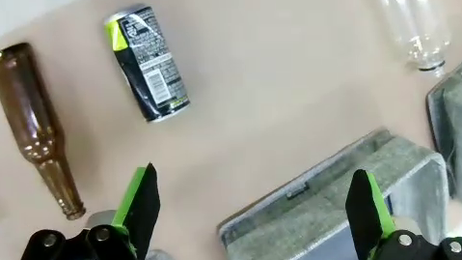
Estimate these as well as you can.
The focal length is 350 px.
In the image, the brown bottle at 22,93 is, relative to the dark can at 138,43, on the left.
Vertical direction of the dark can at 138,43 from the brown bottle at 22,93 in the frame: up
